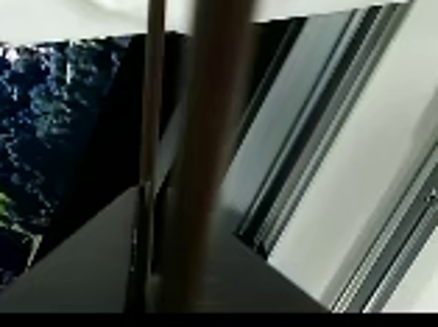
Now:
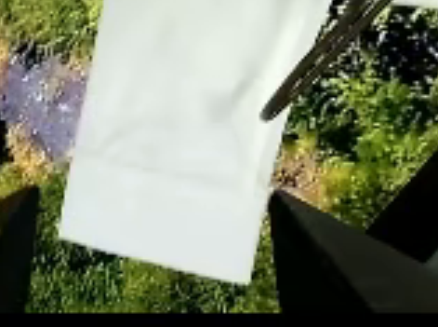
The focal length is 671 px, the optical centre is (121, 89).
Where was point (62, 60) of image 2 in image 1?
out of view
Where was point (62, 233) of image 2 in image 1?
out of view
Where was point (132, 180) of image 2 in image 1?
out of view
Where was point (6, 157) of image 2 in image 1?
out of view
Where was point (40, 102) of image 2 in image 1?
out of view
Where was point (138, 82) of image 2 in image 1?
out of view
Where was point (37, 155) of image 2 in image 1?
out of view
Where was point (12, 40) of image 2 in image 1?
out of view
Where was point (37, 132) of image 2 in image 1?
out of view
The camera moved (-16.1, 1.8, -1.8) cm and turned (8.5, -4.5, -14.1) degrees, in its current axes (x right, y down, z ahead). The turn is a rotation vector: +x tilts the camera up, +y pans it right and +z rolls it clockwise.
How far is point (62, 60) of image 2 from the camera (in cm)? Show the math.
In image 1: out of view, so can't triangulate
Estimated depth ≈ 38.1 cm
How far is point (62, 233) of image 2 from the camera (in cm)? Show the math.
In image 1: out of view, so can't triangulate
Estimated depth ≈ 39.9 cm
